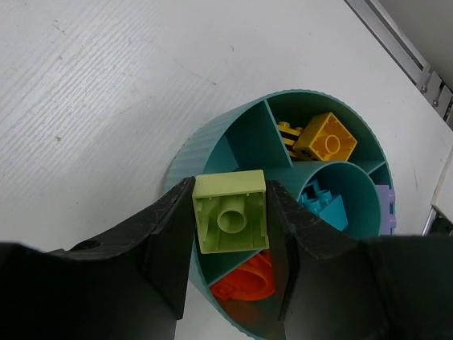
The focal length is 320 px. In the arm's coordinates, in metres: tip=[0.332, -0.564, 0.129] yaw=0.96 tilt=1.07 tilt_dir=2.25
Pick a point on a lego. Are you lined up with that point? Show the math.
Lego: at (228, 199)
Where the gripper would land if it went straight down: (230, 185)
Error right in the image: about -0.004 m
Error up in the image: about -0.006 m
Image right, in the arm's axes = (cos(yaw), sin(yaw)) = (cos(0.96), sin(0.96)) = (0.574, 0.819)
Image up, in the arm's axes = (-sin(yaw), cos(yaw)) = (-0.819, 0.574)
Move = error right * image right + error up * image up = -0.004 * (0.574, 0.819) + (-0.006) * (-0.819, 0.574) = (0.003, -0.007) m
Target = tip + move = (0.332, -0.564) + (0.003, -0.007) = (0.335, -0.571) m
Distance to move = sqrt(0.003^2 + (-0.007)^2) = 0.008 m
Lined up (within 0.02 m)? 0.008 < 0.02, so yes
